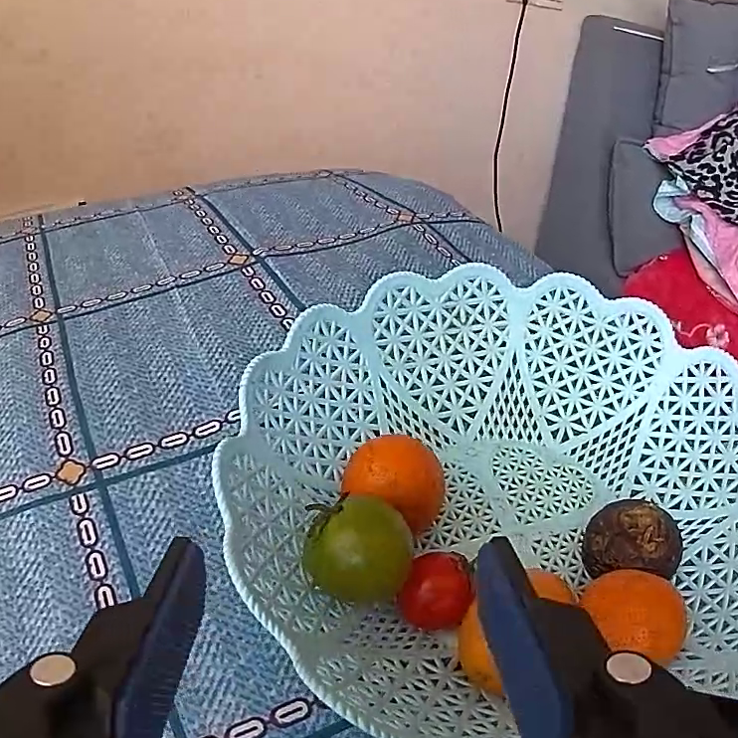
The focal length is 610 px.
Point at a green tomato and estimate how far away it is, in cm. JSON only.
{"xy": [361, 543], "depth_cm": 18.8}
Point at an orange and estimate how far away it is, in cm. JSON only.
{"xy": [394, 466], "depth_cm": 21.5}
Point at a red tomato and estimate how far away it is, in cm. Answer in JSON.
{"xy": [439, 588], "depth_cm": 19.5}
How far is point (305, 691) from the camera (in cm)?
18.7
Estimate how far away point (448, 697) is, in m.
0.172
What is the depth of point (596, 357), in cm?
27.0
